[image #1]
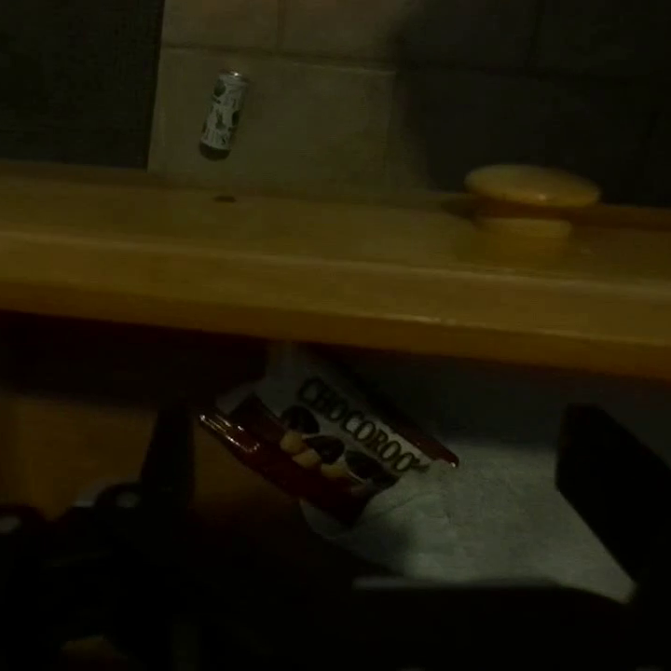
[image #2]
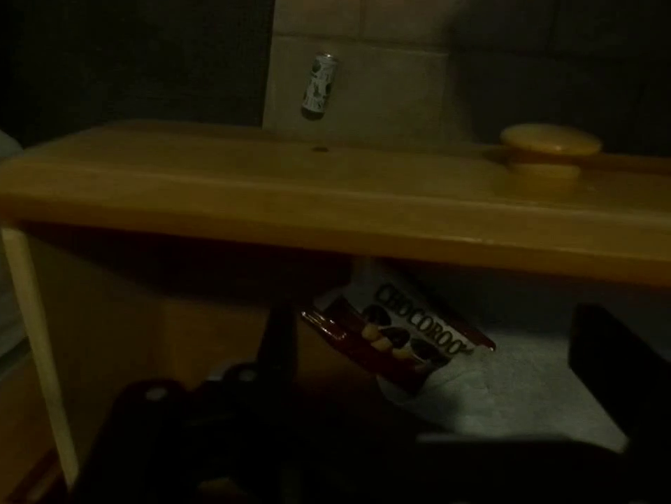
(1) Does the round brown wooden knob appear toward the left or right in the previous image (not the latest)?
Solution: Right.
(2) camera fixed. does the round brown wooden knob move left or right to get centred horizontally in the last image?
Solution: Left.
